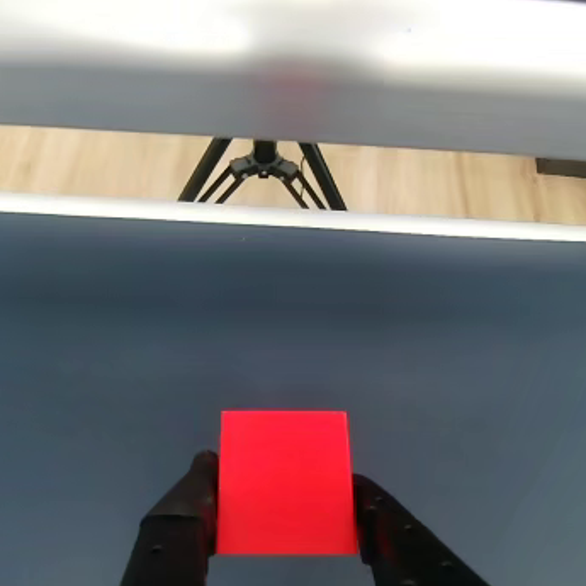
### Determine whether the cube is wider than 0.8 inches.
Yes

### Give the depth of the cube relative to the camera. Tell me briefly.
It's 5 inches away.

